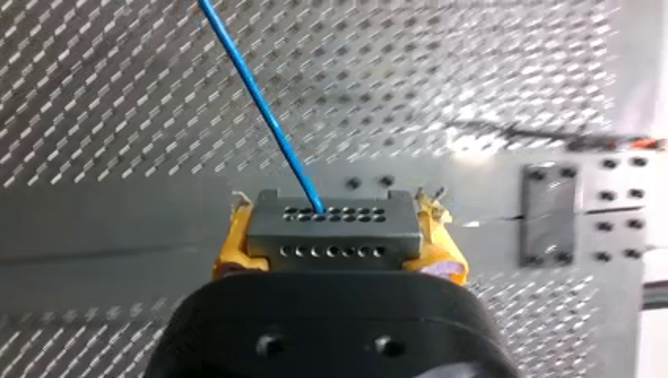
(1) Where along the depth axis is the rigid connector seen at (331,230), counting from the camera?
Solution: 11.7 cm or so.
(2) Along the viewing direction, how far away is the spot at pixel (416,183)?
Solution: Estimated at 43.7 cm.
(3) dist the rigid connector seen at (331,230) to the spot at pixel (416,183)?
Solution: Estimated: 33.0 cm.
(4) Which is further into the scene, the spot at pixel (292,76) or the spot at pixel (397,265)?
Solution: It would be the spot at pixel (292,76).
